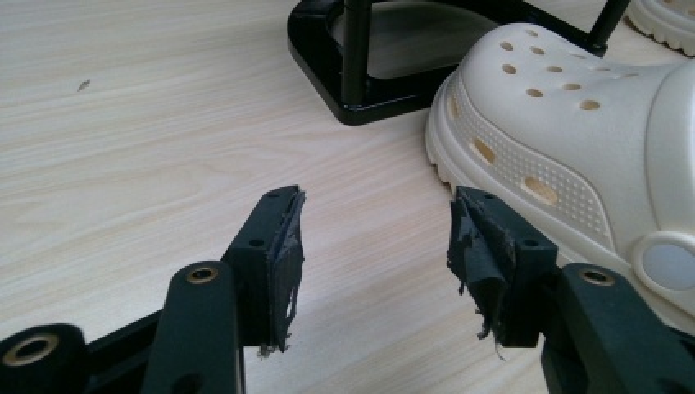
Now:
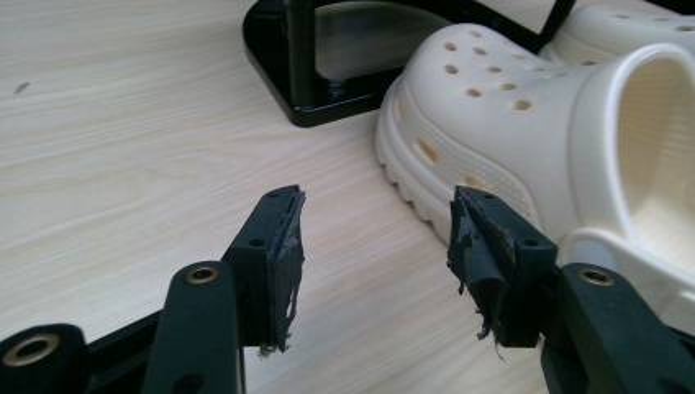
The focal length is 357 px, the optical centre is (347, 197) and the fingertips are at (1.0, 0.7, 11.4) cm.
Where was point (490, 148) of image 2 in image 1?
[555, 149]
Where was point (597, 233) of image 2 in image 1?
[678, 237]
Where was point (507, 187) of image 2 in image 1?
[573, 189]
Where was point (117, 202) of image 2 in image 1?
[177, 195]
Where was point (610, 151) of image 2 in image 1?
[693, 154]
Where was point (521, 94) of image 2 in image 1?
[588, 94]
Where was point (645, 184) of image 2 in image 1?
out of view
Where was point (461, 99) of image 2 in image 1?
[521, 99]
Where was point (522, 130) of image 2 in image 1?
[590, 131]
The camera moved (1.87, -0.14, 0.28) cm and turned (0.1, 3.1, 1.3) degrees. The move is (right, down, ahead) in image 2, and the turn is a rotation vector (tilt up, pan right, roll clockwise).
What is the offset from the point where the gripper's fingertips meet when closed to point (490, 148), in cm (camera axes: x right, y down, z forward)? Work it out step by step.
Match in image 1: (555, 149)
Lens distortion: small
Without the rotation = (555, 149) rotated by (-0.1, -3.1, -1.3) degrees = (529, 147)
Disparity in x = 529 - 490 = 39 px
Pixels from centre = 529 - 347 = 182 px
Depth = (focal length × move right - pixels from centre × move ahead) / disparity = (357 × 1.87 - 182 × 0.28) / 39 = (667.59 - 50.96) / 39 = 616.63 / 39 = 15.8 cm
Right of the camera = (x - centre x) × depth / focal length = (490 - 347) × 15.8 / 357 = 6.3 cm
Down from the camera = (y - centre y) × depth / focal length = (148 - 197) × 15.8 / 357 = -2.2 cm
Offset = (right, down, depth) - fingertips = (6.3, -2.2, 15.8) - (1.0, 0.7, 11.4) = (5.3, -2.9, 4.4) cm
Between the fingers? no
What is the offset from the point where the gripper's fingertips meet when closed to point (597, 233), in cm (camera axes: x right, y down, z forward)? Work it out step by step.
Match in image 1: (678, 237)
Lens distortion: small
Without the rotation = (678, 237) rotated by (-0.1, -3.1, -1.3) degrees = (645, 229)
Disparity in x = 645 - 597 = 48 px
Pixels from centre = 645 - 347 = 298 px
Depth = (focal length × move right - pixels from centre × move ahead) / disparity = (357 × 1.87 - 298 × 0.28) / 48 = (667.59 - 83.44) / 48 = 584.15 / 48 = 12.2 cm
Right of the camera = (x - centre x) × depth / focal length = (597 - 347) × 12.2 / 357 = 8.5 cm
Down from the camera = (y - centre y) × depth / focal length = (233 - 197) × 12.2 / 357 = 1.2 cm
Offset = (right, down, depth) - fingertips = (8.5, 1.2, 12.2) - (1.0, 0.7, 11.4) = (7.5, 0.5, 0.8) cm
Between the fingers? no
